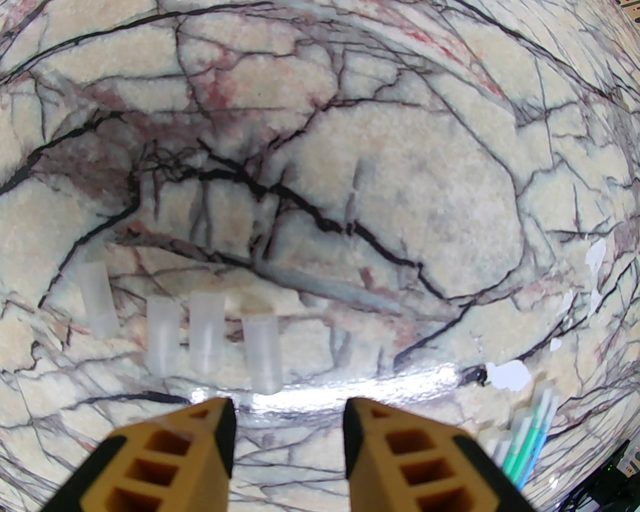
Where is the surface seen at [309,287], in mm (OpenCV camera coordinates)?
(8, 18, 147)

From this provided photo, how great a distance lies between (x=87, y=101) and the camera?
132 millimetres

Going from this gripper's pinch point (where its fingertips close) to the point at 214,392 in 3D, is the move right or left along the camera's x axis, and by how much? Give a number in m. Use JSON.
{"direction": "left", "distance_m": 0.032}

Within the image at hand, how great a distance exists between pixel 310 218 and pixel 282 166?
25mm

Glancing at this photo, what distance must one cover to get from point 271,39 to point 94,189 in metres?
0.111

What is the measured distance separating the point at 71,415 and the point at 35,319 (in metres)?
0.063

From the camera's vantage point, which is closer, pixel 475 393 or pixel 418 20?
pixel 418 20

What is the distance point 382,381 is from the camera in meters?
0.154

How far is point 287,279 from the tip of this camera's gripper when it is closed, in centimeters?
6.3

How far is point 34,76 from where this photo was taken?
0.127m

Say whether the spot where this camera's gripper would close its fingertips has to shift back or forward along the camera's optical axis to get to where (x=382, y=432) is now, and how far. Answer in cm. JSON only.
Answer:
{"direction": "back", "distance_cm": 2.5}

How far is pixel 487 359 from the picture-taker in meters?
0.158

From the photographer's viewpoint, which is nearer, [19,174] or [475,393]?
[19,174]

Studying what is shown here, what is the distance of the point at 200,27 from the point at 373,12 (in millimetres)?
89

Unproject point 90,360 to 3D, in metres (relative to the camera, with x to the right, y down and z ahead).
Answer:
(-0.106, 0.061, 0.144)

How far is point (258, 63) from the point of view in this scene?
13.7 cm

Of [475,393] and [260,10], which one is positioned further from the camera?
[475,393]

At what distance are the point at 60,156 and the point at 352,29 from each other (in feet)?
0.527

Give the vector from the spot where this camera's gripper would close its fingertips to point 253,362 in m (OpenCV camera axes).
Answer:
(-0.012, 0.008, 0.057)

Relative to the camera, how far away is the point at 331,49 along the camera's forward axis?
138mm

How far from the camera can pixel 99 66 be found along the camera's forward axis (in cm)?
13.1

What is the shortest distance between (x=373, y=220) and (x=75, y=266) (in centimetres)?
14.5

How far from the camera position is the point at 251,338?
148 millimetres

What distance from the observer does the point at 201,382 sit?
148 millimetres

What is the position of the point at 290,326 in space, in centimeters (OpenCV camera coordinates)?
(0.0, 3.6, 14.8)
